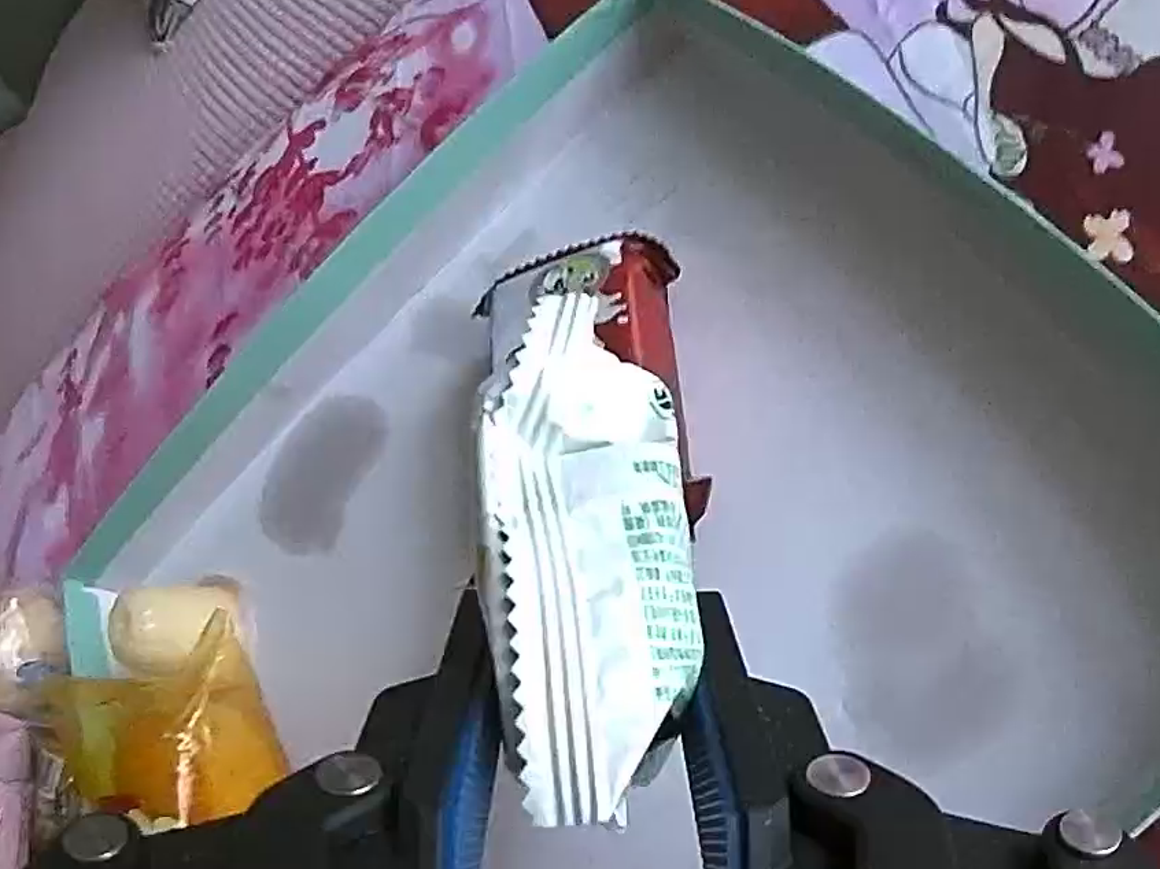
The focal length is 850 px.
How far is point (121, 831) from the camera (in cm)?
6.7
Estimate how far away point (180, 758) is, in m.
0.166
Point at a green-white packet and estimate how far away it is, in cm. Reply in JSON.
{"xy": [583, 518], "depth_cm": 10.6}
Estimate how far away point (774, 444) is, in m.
0.184
